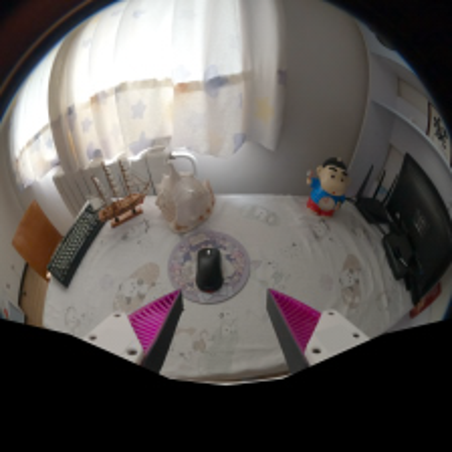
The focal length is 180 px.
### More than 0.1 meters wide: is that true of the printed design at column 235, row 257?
yes

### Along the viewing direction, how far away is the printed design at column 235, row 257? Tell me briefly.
The printed design at column 235, row 257 is at a depth of 48.7 centimeters.

